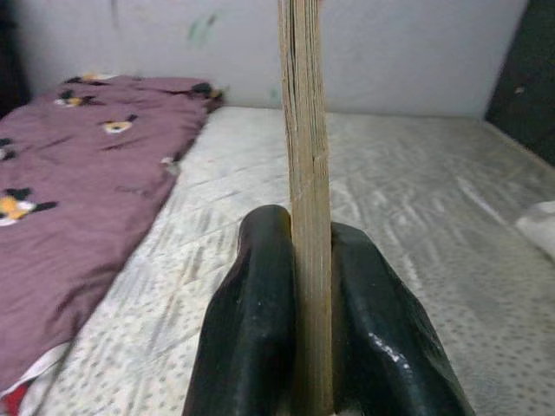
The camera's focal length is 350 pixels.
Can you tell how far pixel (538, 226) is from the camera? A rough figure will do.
Looks like 0.72 meters.
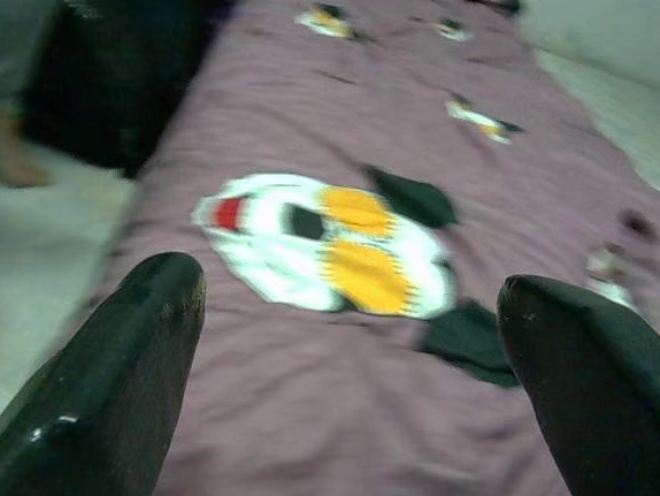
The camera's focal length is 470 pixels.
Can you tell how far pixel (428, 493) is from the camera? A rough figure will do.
Looks like 0.20 meters.
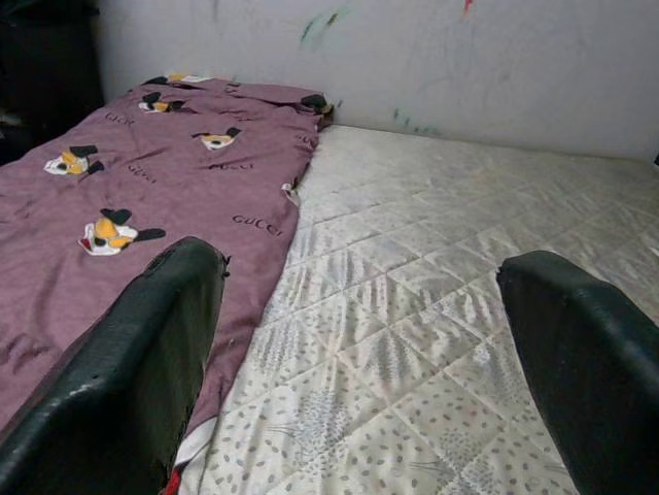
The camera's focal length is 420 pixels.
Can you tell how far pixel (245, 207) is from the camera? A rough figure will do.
Looks like 0.80 meters.
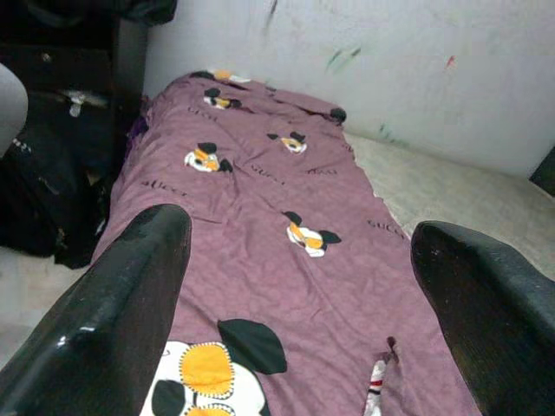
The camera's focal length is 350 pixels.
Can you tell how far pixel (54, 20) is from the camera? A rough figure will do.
Looks like 0.83 meters.
